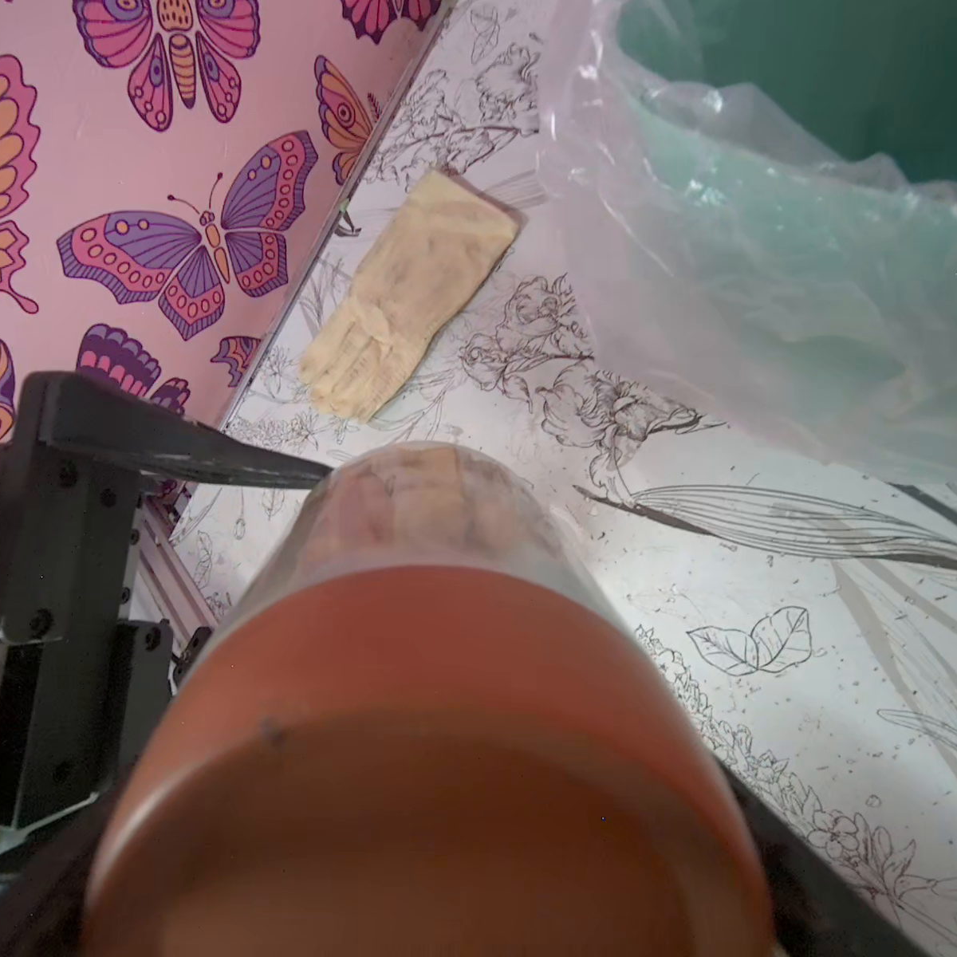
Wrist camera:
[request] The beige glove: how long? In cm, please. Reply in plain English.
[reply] About 24.3 cm.
